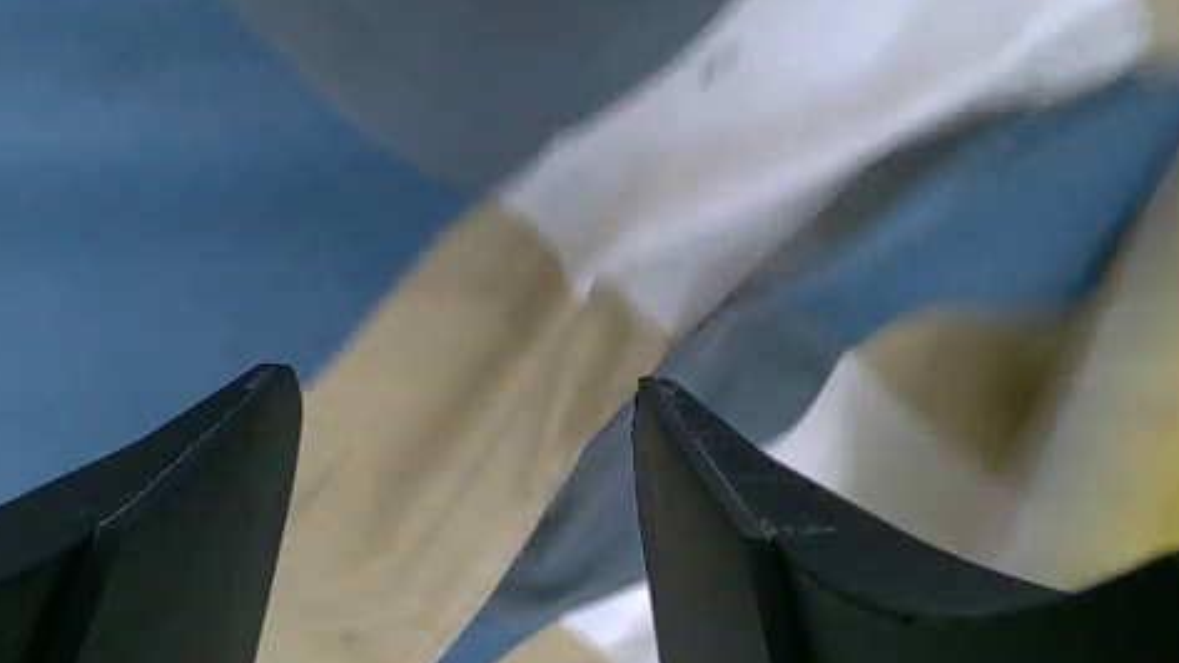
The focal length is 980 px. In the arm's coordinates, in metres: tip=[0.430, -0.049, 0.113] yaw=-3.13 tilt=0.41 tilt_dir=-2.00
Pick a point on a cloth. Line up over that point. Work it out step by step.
Cloth: pixel (484, 48)
Spot straight below the gripper: (403, 154)
Gap right in the image ≈ 0.019 m
Gap up in the image ≈ 0.025 m
Image right, in the arm's axes = (cos(yaw), sin(yaw)) = (cos(-3.13), sin(-3.13)) = (-1.000, -0.012)
Image up, in the arm's axes = (-sin(yaw), cos(yaw)) = (0.012, -1.000)
Move = gap right × image right + gap up × image up = 0.019 × (-1.000, -0.012) + 0.025 × (0.012, -1.000) = (-0.019, -0.025) m
Goal = tip + move = (0.430, -0.049) + (-0.019, -0.025) = (0.411, -0.074) m
Distance to move = √((-0.019)² + (-0.025)²) = 0.031 m
Lined up before moving (within 0.02 m)? 0.031 ≥ 0.02, so no
